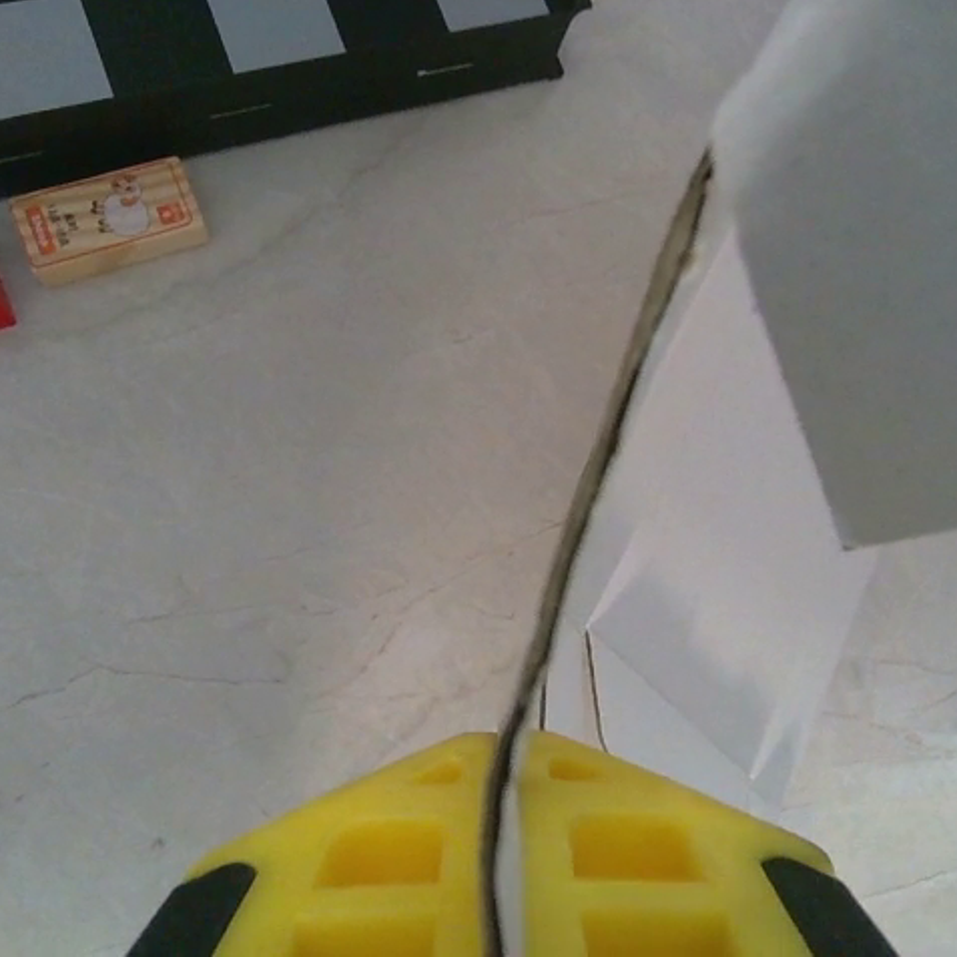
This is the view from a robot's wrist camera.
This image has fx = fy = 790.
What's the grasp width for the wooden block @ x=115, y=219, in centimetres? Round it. 3 centimetres
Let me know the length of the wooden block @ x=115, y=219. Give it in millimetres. 58 millimetres
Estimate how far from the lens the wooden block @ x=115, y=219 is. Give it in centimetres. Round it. 27 centimetres
